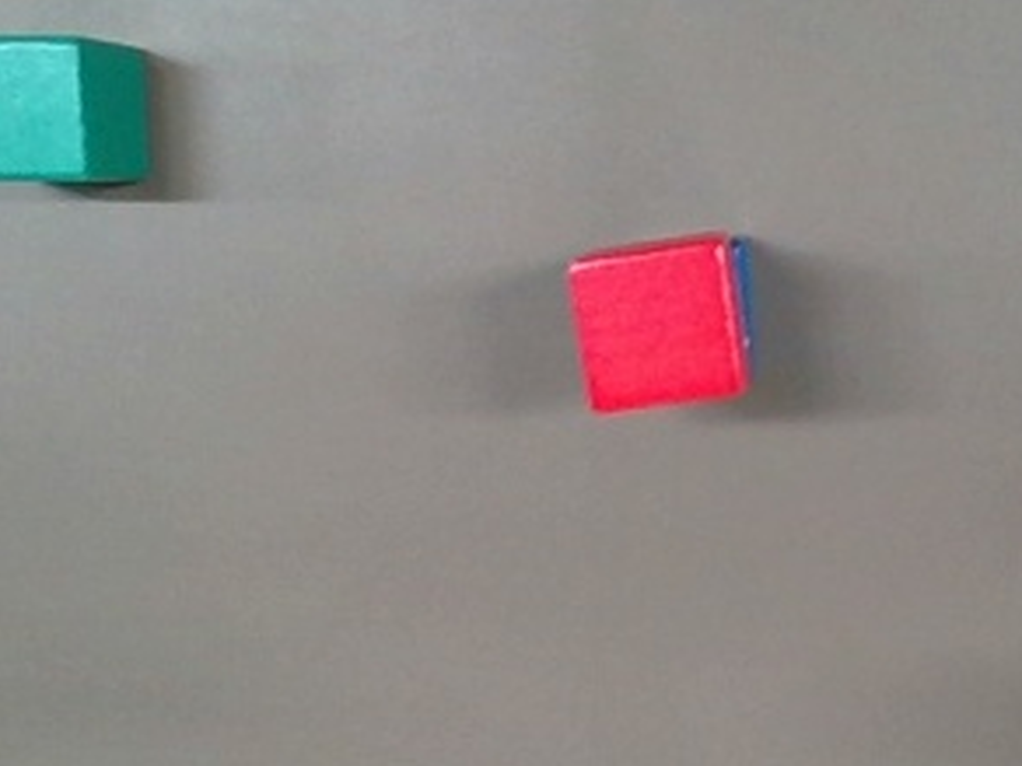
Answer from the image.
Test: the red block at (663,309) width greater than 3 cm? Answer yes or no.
Yes.
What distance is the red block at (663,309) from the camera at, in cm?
44.0 cm.
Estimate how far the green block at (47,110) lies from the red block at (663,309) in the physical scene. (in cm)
About 23.0 cm.
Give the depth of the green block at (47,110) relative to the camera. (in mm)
Close to 473 mm.
